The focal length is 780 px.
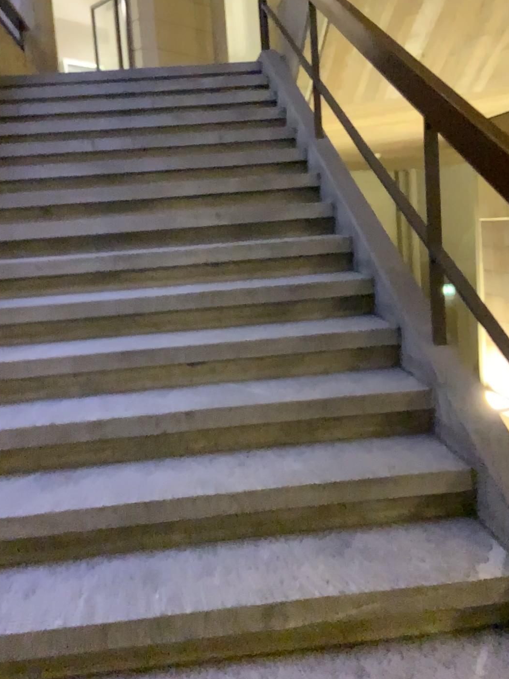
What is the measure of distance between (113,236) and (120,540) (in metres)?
1.72

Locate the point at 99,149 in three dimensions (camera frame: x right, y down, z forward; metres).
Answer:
(-0.88, -1.08, 4.34)

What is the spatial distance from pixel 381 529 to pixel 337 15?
202 centimetres

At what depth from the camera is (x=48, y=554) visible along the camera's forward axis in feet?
6.87

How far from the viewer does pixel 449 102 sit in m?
2.21

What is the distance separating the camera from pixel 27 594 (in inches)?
74.6

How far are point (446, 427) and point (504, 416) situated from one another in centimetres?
31

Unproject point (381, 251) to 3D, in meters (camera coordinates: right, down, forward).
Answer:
(0.50, -0.35, 3.07)

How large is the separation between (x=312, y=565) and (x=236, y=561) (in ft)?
0.63

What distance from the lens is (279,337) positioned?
9.13 feet

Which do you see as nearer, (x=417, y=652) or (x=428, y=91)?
(x=417, y=652)

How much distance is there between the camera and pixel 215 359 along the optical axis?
2761 millimetres

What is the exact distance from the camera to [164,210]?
3.68 m

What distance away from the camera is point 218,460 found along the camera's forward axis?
92.1 inches

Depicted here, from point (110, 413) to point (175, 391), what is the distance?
0.24m

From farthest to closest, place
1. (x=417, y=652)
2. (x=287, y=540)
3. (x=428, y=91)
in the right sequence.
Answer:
(x=428, y=91) > (x=287, y=540) > (x=417, y=652)

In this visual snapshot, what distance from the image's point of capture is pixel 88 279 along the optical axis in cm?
321

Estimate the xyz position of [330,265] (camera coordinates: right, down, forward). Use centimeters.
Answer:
(32, -32, 328)

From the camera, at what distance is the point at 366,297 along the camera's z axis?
3.14m

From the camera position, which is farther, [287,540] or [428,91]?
[428,91]

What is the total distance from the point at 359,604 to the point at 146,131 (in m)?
3.47

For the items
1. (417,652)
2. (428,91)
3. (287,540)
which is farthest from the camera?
(428,91)
